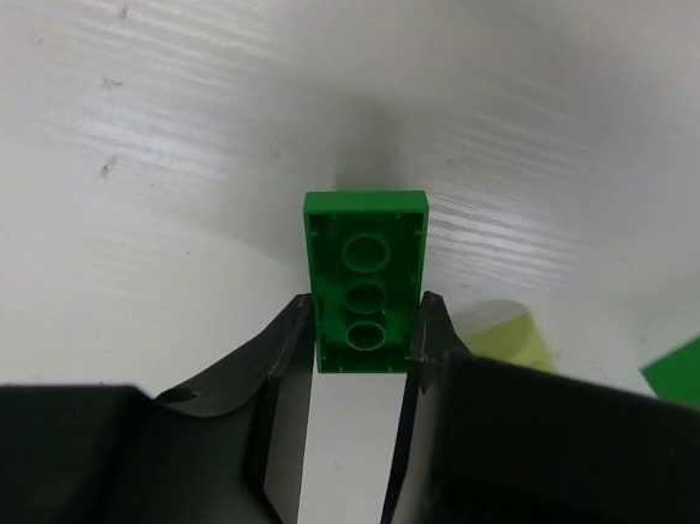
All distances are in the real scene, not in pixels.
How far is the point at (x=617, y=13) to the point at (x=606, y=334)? About 11.6 centimeters
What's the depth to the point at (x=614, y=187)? About 14.5 centimeters
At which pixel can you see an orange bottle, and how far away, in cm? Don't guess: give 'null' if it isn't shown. null
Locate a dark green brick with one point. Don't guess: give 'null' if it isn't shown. (x=365, y=252)
